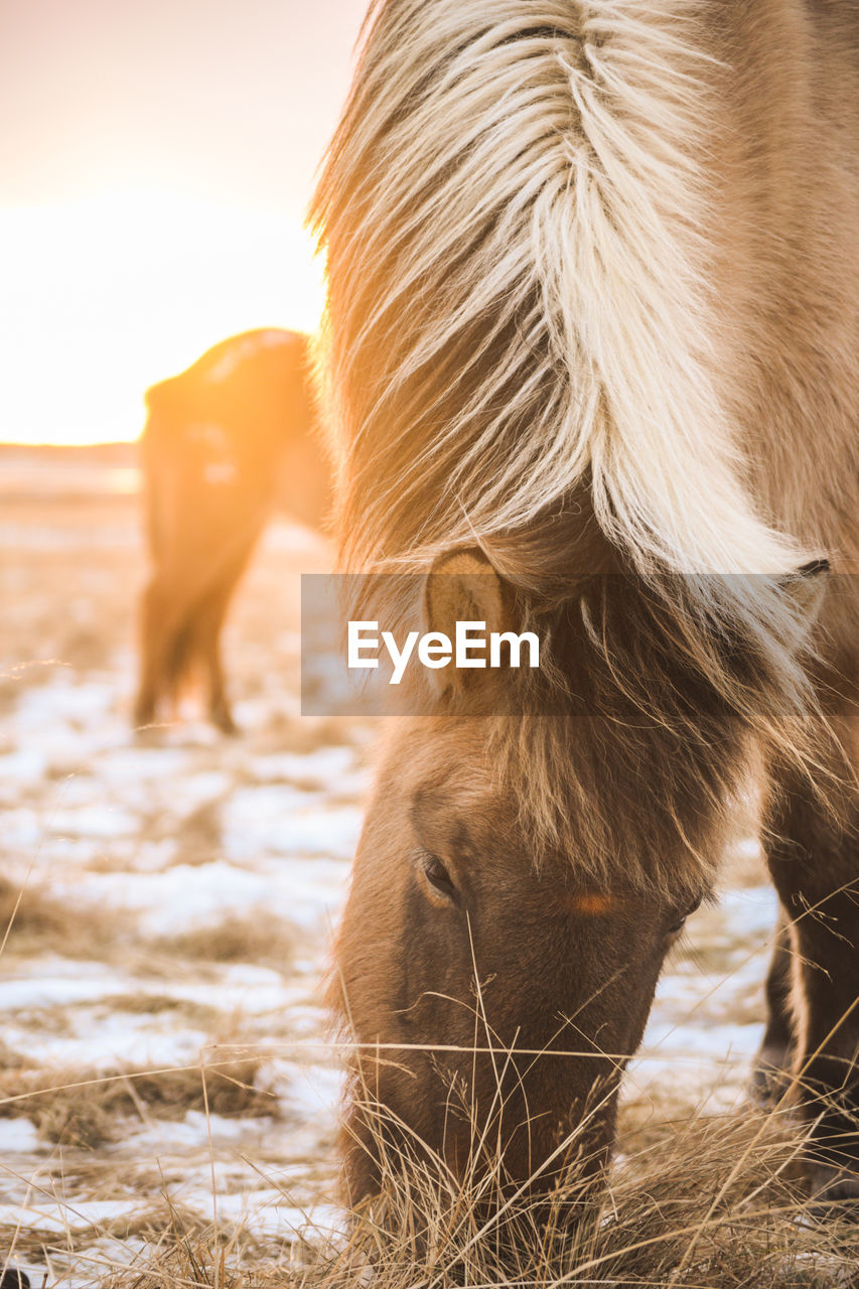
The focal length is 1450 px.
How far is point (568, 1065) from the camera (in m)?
1.576
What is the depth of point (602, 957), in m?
1.583
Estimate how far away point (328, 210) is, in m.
2.001
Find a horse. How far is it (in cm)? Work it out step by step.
Position in the image: (220, 499)
Opposite edges: (150, 723), (270, 329)
Span in pixels = √((270 - 150)² + (723 - 329)²) = 412 px
Actual span ≈ 138.0 cm
Depth = focal length · actual span / span in pixels = 1450 · 138.0 / 412 = 485.7 cm
